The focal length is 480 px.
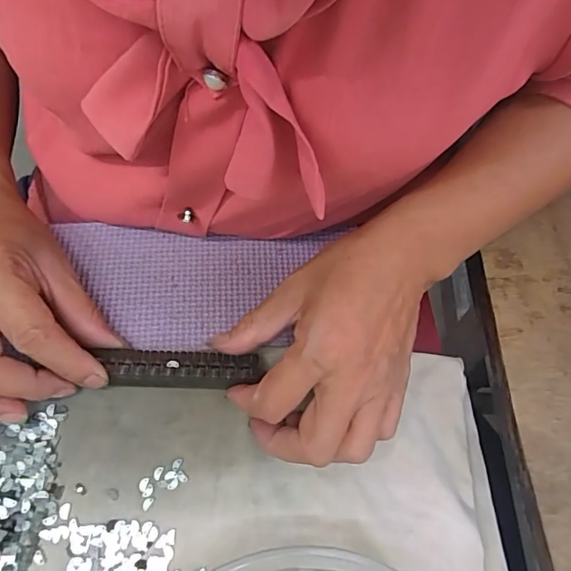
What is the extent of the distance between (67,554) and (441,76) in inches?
10.50

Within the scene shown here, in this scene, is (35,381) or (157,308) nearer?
(35,381)

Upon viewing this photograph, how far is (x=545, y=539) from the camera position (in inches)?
8.95

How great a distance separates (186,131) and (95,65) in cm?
4.9

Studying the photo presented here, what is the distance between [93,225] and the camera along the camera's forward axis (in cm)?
31.3

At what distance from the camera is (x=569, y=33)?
213 millimetres

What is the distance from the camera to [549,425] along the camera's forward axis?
25.1 centimetres

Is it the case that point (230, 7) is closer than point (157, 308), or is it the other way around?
point (230, 7)

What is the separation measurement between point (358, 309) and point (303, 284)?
0.107ft

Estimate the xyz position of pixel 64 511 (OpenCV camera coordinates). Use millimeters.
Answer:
(-107, 109, 234)

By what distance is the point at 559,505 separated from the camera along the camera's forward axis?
0.23 meters

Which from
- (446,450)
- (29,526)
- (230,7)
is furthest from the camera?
(446,450)

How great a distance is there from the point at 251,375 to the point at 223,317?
47 mm

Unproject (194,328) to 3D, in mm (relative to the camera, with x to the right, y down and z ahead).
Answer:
(-54, 26, 288)

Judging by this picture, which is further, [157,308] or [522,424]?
[157,308]

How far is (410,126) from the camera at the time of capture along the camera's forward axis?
0.21m

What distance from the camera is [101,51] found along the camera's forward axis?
0.21m

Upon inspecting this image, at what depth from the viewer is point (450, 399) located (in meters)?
0.28

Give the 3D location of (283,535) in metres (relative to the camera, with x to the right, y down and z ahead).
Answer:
(-0.001, 0.122, 0.236)

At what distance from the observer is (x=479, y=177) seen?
0.819ft

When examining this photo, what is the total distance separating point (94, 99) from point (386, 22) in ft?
0.42

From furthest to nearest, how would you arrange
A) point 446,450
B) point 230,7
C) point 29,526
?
point 446,450 → point 29,526 → point 230,7

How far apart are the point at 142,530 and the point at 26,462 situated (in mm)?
68
